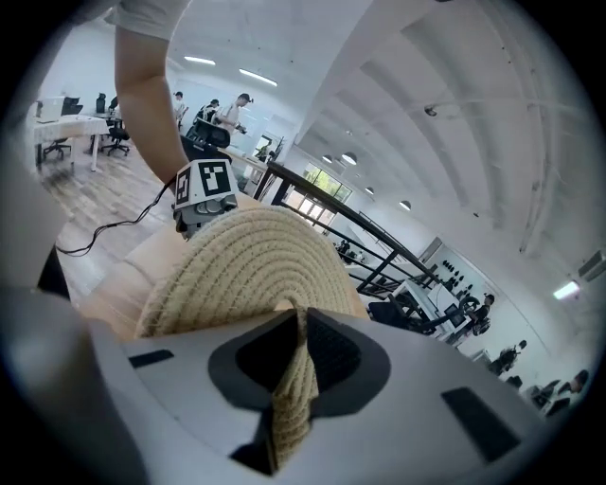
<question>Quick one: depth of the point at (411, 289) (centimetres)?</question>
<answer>about 142.4 cm</answer>
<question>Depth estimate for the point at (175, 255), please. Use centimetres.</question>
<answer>about 28.7 cm</answer>
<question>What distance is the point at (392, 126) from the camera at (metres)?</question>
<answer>about 2.951 m</answer>
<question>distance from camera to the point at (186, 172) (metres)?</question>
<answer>about 0.166 m</answer>
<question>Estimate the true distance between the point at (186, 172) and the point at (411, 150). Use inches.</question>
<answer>about 215.9 in</answer>
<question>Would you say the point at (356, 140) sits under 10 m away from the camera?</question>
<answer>yep</answer>
